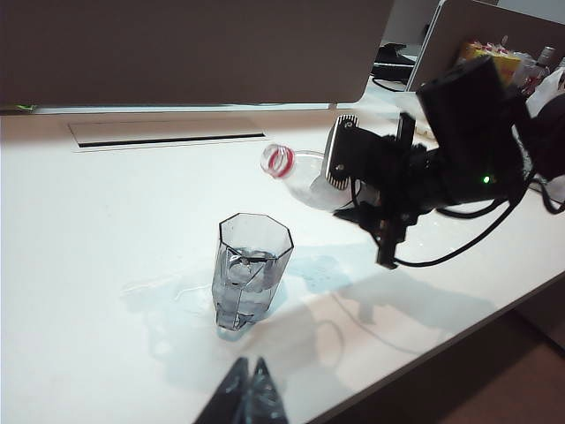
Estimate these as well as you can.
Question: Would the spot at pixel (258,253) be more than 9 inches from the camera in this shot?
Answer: yep

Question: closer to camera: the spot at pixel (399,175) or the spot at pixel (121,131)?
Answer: the spot at pixel (399,175)

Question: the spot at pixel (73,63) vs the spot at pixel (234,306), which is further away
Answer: the spot at pixel (73,63)

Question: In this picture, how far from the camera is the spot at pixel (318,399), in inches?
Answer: 15.5 inches

